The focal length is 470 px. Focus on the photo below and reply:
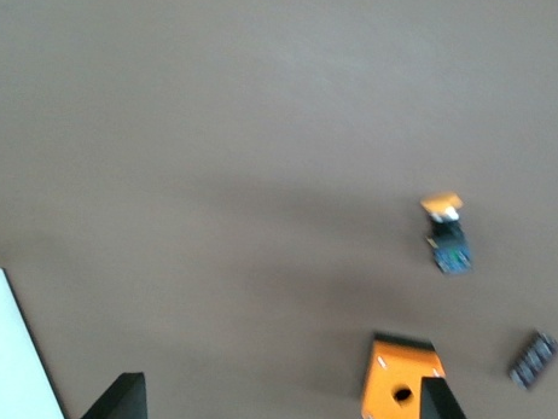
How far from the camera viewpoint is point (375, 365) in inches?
18.98

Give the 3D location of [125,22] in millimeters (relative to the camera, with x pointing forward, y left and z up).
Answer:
(520, 165, 202)

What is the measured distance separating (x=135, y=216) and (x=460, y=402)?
1.460 feet

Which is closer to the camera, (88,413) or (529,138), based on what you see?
(88,413)

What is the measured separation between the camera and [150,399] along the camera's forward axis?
60.1cm

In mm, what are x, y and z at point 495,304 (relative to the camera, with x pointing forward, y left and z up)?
(512, -247, -109)

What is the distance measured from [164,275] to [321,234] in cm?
19.4

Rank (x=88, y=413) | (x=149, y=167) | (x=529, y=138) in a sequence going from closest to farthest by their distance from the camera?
1. (x=88, y=413)
2. (x=529, y=138)
3. (x=149, y=167)

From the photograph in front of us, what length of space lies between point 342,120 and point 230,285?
0.231 m

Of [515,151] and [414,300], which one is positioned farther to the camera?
[414,300]

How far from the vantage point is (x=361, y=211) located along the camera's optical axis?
20.35 inches

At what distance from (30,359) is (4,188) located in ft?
0.698

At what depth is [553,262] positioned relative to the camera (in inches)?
19.44

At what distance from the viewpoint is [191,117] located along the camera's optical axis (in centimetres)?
52.8

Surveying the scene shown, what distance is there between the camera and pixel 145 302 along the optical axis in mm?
577

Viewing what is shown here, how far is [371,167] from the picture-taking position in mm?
507

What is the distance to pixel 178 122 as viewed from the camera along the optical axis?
531mm

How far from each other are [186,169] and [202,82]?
0.320 feet

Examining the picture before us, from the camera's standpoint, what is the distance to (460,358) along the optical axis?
53.0 centimetres

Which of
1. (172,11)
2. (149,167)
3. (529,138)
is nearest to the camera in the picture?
(529,138)

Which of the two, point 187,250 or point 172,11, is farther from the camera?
point 187,250

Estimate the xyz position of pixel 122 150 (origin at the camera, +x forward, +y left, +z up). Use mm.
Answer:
(547, 176, 67)

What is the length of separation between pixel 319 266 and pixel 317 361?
12.0 centimetres
